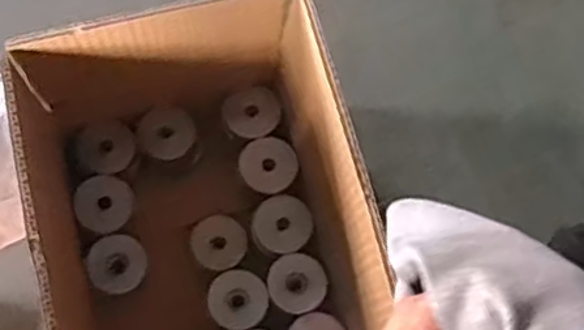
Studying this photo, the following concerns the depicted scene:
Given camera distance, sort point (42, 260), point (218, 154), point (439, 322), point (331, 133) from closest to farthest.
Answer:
point (439, 322) → point (42, 260) → point (331, 133) → point (218, 154)

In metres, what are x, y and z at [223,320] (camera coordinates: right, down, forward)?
(-0.054, 0.123, 0.602)

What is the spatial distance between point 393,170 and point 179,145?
203mm

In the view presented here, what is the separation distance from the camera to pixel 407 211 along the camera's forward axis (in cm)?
44.9

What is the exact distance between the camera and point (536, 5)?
30.59 inches

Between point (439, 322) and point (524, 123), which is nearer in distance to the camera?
point (439, 322)

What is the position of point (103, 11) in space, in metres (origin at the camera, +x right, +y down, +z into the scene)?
(-0.178, -0.146, 0.706)

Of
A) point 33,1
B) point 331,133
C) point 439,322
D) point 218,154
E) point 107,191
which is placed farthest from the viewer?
point 33,1

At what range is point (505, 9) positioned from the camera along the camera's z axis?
2.552 ft

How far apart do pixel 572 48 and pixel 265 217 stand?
36.0 cm

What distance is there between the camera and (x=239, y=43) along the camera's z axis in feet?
1.755

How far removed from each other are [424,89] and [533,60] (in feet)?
0.379

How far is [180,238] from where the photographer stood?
0.652 m

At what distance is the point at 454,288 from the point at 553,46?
1.742 ft

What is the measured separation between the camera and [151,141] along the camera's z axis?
0.623 meters

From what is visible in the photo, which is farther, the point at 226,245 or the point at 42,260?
the point at 226,245

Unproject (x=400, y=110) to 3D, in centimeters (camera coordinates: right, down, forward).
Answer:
(10.2, -5.2, 72.7)

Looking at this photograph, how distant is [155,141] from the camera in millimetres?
623

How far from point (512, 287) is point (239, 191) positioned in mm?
409

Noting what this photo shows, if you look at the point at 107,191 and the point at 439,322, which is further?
the point at 107,191

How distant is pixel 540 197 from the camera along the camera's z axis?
0.674 meters

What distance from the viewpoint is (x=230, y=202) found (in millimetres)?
671

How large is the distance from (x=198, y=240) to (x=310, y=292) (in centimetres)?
10.9
